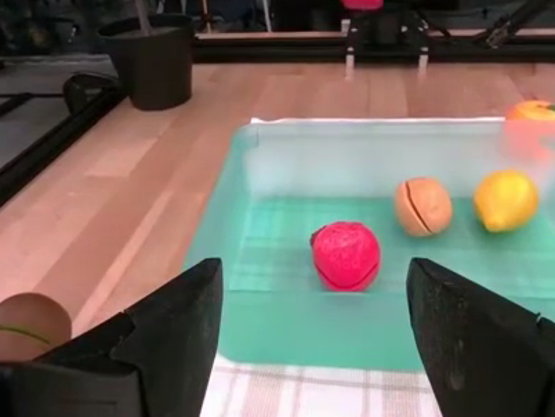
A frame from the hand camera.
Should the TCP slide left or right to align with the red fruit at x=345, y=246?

Right, that's it.

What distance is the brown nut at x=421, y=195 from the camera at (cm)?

Roughly 32.0 cm from the viewpoint.

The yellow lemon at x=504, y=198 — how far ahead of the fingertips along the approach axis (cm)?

20.2 cm ahead.

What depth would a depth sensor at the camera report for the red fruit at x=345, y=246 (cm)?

Roughly 27.5 cm from the viewpoint.

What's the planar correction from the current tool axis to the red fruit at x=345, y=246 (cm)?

To line the gripper up with the red fruit at x=345, y=246 in its own frame, it should move 3.1 cm right and 6.4 cm down.

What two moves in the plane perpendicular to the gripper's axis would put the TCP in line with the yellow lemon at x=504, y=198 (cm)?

It's 15.0 cm right and 4.9 cm down in the gripper's frame.

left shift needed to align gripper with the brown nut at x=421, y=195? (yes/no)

No.

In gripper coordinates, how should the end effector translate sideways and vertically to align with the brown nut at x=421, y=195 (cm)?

The sideways and vertical offset from the gripper's axis to the brown nut at x=421, y=195 is 9.3 cm right and 4.9 cm down.

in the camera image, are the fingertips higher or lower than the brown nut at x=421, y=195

In the camera image, the fingertips appear lower than the brown nut at x=421, y=195.

